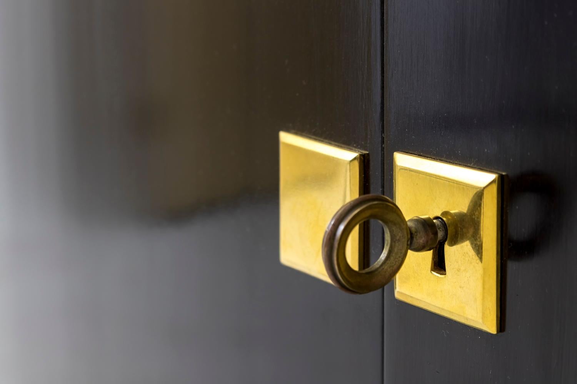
Operator: the tarnished brass ring at pixel (343, 232), width
Give it in cm. A rough figure will do.
Robot: Close to 3 centimeters.
Operator: Need to know how long the brass plate on cabinet door at pixel (463, 254) is before moving on. Give it in cm. A rough figure will do.
Robot: That's around 5 centimeters.
